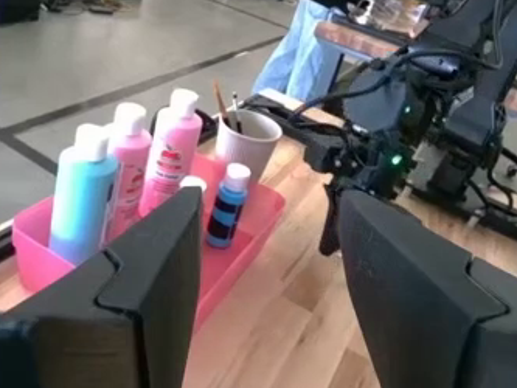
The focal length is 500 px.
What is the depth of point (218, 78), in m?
3.579
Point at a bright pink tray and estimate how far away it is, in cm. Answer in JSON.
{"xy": [44, 267], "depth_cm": 43.5}
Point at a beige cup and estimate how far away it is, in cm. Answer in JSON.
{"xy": [244, 149], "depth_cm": 62.4}
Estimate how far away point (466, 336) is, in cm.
6.0
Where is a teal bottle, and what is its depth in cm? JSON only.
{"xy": [89, 166], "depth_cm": 42.4}
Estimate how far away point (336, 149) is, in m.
0.530
